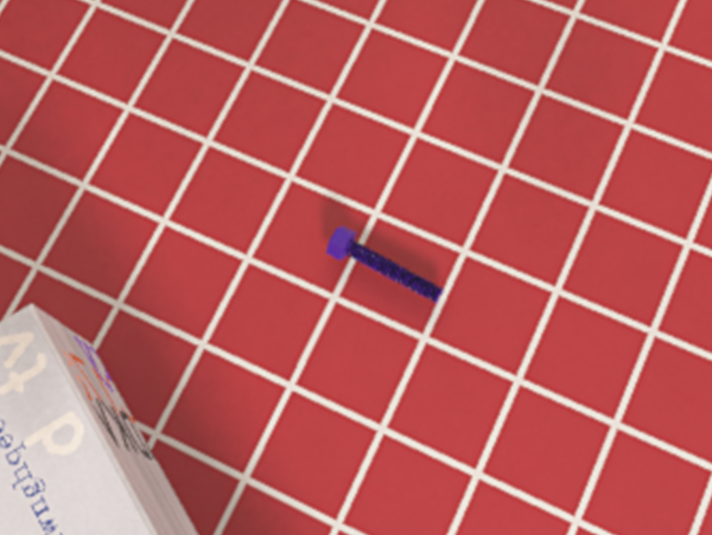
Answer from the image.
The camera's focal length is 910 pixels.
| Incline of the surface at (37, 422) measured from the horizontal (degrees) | 0 |
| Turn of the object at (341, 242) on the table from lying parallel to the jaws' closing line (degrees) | 31 |
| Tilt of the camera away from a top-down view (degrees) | 17 |
